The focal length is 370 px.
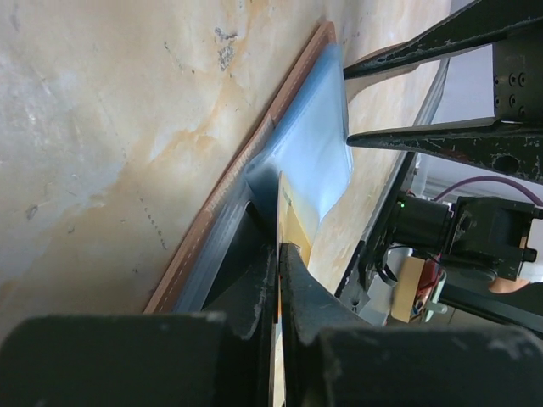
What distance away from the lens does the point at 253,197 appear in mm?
137

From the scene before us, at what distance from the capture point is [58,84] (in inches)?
2.74

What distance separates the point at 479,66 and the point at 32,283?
0.69 metres

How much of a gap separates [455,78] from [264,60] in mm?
607

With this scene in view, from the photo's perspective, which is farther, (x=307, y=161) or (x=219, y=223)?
(x=307, y=161)

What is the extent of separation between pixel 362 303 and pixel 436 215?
5.18 inches

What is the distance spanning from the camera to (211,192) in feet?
0.41

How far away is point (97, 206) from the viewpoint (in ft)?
0.28

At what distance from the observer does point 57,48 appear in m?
0.07

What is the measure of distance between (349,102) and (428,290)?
0.69 meters

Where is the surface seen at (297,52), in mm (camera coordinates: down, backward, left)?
(-61, -147, -10)

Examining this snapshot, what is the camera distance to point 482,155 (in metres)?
0.15

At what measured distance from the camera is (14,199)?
0.226 ft

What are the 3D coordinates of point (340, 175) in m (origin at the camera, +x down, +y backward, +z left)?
(-0.016, -0.214, -0.040)

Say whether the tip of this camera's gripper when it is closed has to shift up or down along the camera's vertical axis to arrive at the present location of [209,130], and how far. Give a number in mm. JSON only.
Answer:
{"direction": "up", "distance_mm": 42}

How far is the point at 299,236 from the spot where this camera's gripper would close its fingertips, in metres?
0.03

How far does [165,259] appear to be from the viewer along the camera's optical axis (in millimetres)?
112

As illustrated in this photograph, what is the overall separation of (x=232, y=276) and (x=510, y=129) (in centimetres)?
12.6

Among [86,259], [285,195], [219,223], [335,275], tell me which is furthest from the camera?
[335,275]

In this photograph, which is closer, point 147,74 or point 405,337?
point 405,337

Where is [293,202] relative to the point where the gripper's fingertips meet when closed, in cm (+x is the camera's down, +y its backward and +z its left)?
(-2.0, -1.3, -0.7)

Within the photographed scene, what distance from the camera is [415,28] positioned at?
32.2cm

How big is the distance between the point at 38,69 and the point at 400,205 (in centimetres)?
41.6

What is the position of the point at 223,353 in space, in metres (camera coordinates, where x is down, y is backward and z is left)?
(0.014, -0.034, 0.004)

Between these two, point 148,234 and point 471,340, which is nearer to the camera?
point 471,340

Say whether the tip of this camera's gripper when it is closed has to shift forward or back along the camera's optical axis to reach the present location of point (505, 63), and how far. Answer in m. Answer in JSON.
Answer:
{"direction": "forward", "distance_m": 0.023}

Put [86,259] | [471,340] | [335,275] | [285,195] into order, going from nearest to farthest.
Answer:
[471,340] < [86,259] < [285,195] < [335,275]
